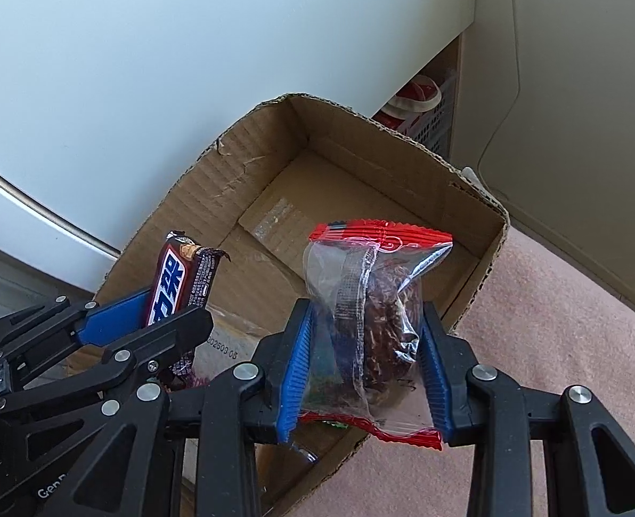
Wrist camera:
Input: Which would the camera see as farther away: the surface at (x=118, y=217) or the surface at (x=479, y=126)? Use a full sentence.
Output: Between the surface at (x=118, y=217) and the surface at (x=479, y=126), the more distant from the lens is the surface at (x=479, y=126).
Input: Tell me which of the surface at (x=606, y=130) and the surface at (x=449, y=470) sits nearer to the lens. Use a full sentence.
Output: Checking the surface at (x=606, y=130) against the surface at (x=449, y=470), the one with less depth is the surface at (x=449, y=470).
Input: Give the depth of the surface at (x=260, y=438) relative to the camera. Give it in cm. Use a full sentence.
Output: From the viewpoint of this photo, the surface at (x=260, y=438) is 6.8 centimetres away.
Input: what is distance of the surface at (x=593, y=162) to the camera
Give it in cm. Use a full sentence.
Output: From the viewpoint of this photo, the surface at (x=593, y=162) is 42.8 centimetres away.
Input: At what distance from the camera does the surface at (x=393, y=80) appear (cm)? Use a full sentence.
Output: The surface at (x=393, y=80) is at a depth of 38.7 centimetres.
